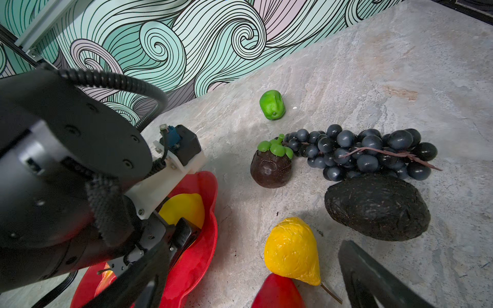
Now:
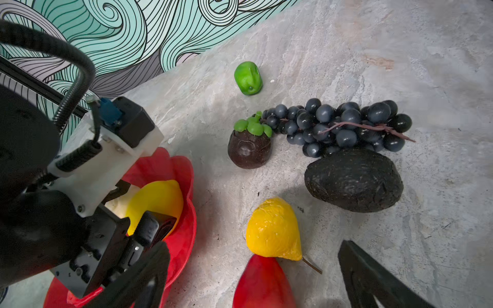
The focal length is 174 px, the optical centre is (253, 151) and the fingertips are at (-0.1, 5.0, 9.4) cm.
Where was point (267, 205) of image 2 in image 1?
[286, 223]
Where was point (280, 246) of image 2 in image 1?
[298, 267]
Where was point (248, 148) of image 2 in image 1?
[270, 167]
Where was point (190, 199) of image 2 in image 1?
[213, 213]
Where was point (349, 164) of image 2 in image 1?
[370, 188]
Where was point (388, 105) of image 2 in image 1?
[410, 133]
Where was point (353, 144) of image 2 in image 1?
[375, 169]
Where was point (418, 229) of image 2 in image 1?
[452, 266]
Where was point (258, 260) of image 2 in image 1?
[274, 280]
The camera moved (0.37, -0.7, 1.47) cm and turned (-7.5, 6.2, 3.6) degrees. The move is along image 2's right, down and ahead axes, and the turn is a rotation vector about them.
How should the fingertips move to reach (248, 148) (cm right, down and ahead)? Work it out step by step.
In image 1: (270, 167)
Lens distortion: small
With the camera's turn undone = (270, 167) rotated by (7.5, -6.2, -3.6) degrees = (251, 144)
Disparity in y = 144 - 148 = -4 px, too small to triangulate
Depth: about 21.7 cm
Right of the camera = (x - centre x) * depth / focal length = (248 - 253) * 21.7 / 174 = -0.6 cm
Down from the camera = (y - centre y) * depth / focal length = (148 - 151) * 21.7 / 174 = -0.4 cm
Offset = (right, down, depth) - fingertips = (-0.6, -0.4, 21.7) - (-0.1, 5.0, 9.4) = (-0.5, -5.4, 12.3) cm
Between the fingers? no
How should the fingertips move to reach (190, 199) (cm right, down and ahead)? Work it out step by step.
In image 1: (213, 213)
Lens distortion: small
With the camera's turn undone = (213, 213) rotated by (7.5, -6.2, -3.6) degrees = (198, 193)
Disparity in x = 198 - 190 = 8 px, too small to triangulate
Depth: about 21.5 cm
Right of the camera: about -7.9 cm
Down from the camera: about 5.6 cm
Offset = (right, down, depth) - fingertips = (-7.9, 5.6, 21.5) - (-0.1, 5.0, 9.4) = (-7.8, 0.6, 12.1) cm
Between the fingers? no
